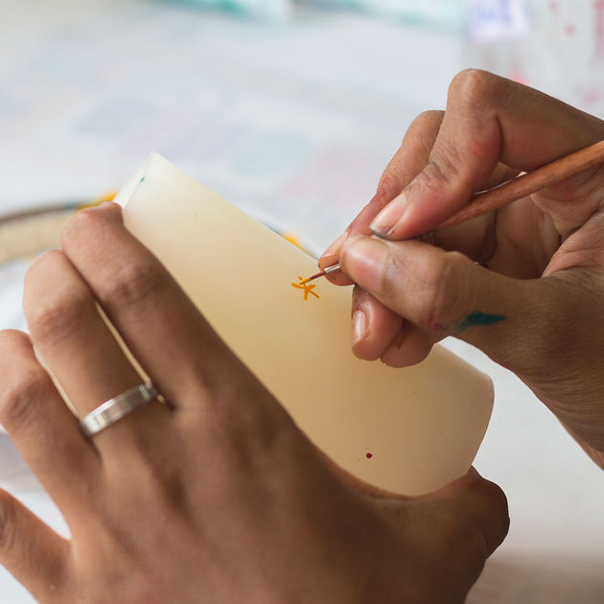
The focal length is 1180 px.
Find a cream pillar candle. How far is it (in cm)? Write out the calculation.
Location: (309, 338)
Endpoints: (130, 180), (461, 474)
Span in pixels = √((461 - 130)² + (474 - 180)²) = 443 px
Real span ≈ 11.9 cm
Depth = focal length × real span / span in pixels = 1180 × 11.9 / 443 = 31.7 cm
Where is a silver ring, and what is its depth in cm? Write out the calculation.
Location: (117, 408)
Endpoints: (81, 429), (154, 386)
Span in pixels = √((154 - 81)² + (429 - 386)²) = 85 px
Real span ≈ 2.1 cm
Depth = focal length × real span / span in pixels = 1180 × 2.1 / 85 = 29.2 cm
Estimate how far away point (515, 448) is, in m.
0.408
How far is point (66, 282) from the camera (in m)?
0.292
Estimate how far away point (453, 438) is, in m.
0.337
